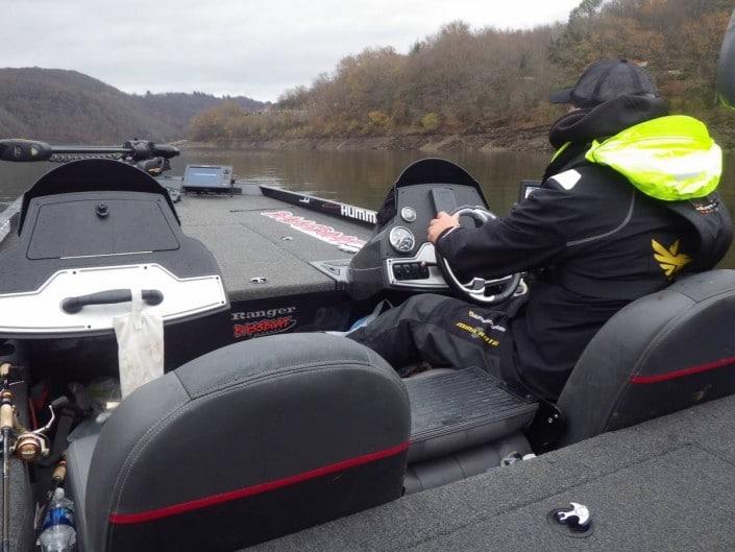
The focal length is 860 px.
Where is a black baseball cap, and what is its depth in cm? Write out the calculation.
Position in the image: (607, 84)
Opposite edges: (549, 97), (650, 75)
Span in pixels = sqrt((650 - 549)**2 + (97 - 75)**2) = 103 px
Physical span ~ 23.1 cm
Distance from the camera = focal length * physical span / span in pixels = 860 * 23.1 / 103 = 192.9 cm
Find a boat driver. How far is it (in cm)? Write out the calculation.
Position in the image: (573, 238)
Opposite edges: (395, 366), (699, 122)
Span in pixels = sqrt((699 - 395)**2 + (366 - 122)**2) = 390 px
Physical span ~ 85.3 cm
Distance from the camera = focal length * physical span / span in pixels = 860 * 85.3 / 390 = 188.1 cm
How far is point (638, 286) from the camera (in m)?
1.860
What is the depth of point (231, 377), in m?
1.314
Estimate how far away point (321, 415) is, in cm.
136.0
